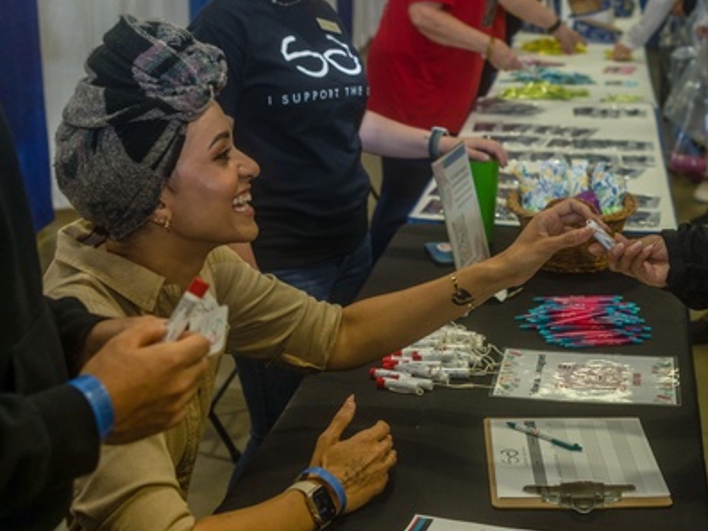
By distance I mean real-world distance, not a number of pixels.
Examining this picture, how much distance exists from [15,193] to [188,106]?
0.49 metres

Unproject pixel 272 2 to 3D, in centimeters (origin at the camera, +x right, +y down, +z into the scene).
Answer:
(-17, -55, 249)

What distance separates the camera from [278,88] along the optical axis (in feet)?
8.00

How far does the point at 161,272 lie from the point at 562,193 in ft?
3.87

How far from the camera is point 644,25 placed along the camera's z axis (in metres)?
5.22

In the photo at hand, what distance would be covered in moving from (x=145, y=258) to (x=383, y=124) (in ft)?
4.65

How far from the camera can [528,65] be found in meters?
5.00

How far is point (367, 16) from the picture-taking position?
1046 centimetres

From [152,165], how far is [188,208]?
0.09 metres

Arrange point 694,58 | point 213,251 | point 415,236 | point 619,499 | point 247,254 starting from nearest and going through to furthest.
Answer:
point 619,499
point 213,251
point 247,254
point 415,236
point 694,58

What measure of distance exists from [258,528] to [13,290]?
0.50m

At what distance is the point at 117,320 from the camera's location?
1347 millimetres

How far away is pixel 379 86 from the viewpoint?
385cm

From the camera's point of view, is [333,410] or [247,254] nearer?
[333,410]

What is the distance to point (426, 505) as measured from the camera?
5.19 ft

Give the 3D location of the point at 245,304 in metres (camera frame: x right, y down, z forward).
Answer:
(-0.16, 0.06, 1.87)

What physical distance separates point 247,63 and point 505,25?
12.6 ft

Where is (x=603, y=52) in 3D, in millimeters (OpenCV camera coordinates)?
(1164, -995, 5454)

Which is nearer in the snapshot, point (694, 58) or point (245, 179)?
point (245, 179)

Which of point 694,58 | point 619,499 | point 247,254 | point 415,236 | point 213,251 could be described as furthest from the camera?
point 694,58

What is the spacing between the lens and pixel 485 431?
1.77m

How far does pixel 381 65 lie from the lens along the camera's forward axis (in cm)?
381

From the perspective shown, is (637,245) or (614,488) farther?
(637,245)
